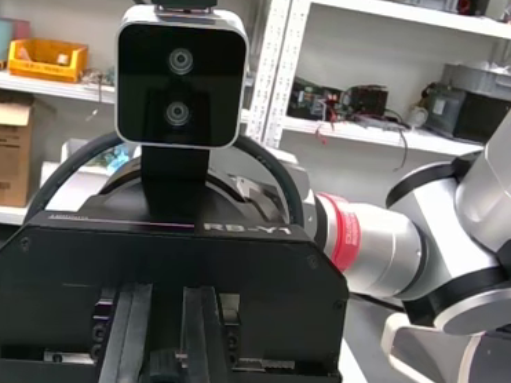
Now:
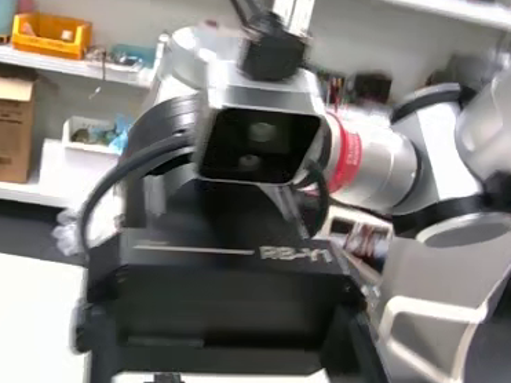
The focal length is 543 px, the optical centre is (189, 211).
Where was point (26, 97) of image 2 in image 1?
[24, 121]
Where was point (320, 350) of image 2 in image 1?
moved
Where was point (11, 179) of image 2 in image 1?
[10, 203]
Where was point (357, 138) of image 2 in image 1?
moved
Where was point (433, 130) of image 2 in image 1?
moved
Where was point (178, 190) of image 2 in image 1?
moved
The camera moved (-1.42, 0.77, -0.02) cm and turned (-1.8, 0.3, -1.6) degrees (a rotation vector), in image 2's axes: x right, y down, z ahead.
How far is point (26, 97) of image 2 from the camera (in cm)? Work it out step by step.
Same point in image 1: (24, 121)
Lens distortion: small
Corrected for the turn = (24, 121) rotated by (1.8, -0.3, 1.6) degrees = (23, 99)
Parallax in x = 23 - 26 = -3 px, too small to triangulate
Estimated depth ≈ 242.4 cm
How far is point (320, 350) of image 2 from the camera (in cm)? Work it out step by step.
Same point in image 1: it moved, so can't triangulate
Estimated depth ≈ 23.9 cm
